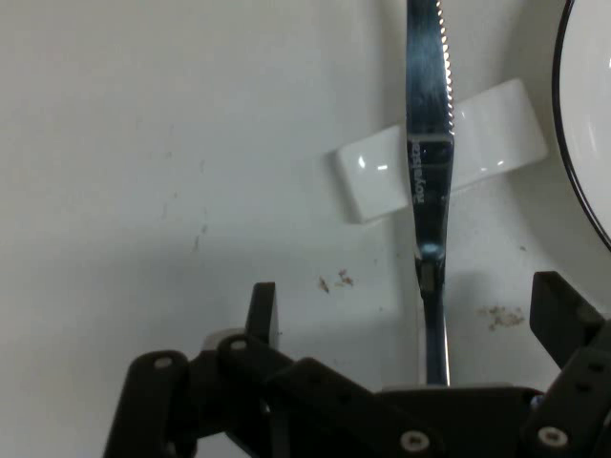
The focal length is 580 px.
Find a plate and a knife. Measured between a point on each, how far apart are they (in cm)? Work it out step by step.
Plate: pixel (584, 114), depth ≈ 20.2 cm
Knife: pixel (428, 180), depth ≈ 21.6 cm
Difference across the image ≈ 5.5 cm
Depth difference = 21.6 - 20.2 = 1.4 cm
Distance = sqrt(difference across the image^2 + depth difference^2) = sqrt(5.5^2 + 1.4^2) = 5.7 cm
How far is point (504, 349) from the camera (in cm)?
22.8
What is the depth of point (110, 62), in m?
0.243
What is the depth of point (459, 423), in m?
0.105
